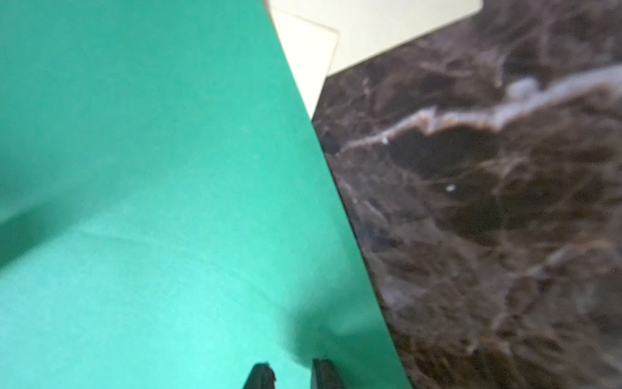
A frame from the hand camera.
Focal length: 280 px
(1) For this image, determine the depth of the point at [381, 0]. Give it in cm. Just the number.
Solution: 7.0
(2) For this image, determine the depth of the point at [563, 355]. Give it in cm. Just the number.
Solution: 6.3
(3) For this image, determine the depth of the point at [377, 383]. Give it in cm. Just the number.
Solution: 8.4
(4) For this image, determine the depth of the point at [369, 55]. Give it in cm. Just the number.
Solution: 7.3
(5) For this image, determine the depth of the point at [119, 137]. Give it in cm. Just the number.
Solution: 9.3
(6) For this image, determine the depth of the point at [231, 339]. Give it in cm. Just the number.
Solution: 10.5
